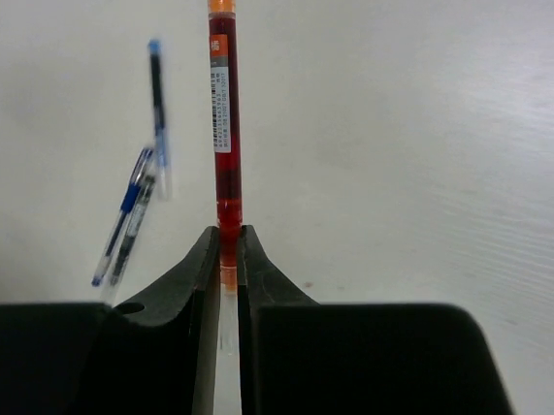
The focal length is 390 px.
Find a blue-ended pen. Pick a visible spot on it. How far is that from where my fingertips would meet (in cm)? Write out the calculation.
Where the fingertips would meet: at (231, 234), depth ~ 14.9 cm
Blue-ended pen: at (164, 182), depth ~ 33.3 cm
Ahead = object depth - fingertip depth = 33.3 - 14.9 = 18.4 cm
Right of the fingertips ~ -6.5 cm
Down from the fingertips ~ -2.1 cm
Distance = sqrt(ahead**2 + right**2 + down**2) = sqrt(18.4**2 + (-6.5)**2 + (-2.1)**2) = 19.6 cm
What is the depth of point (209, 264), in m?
0.102
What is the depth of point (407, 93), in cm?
25.2
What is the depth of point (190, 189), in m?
0.322
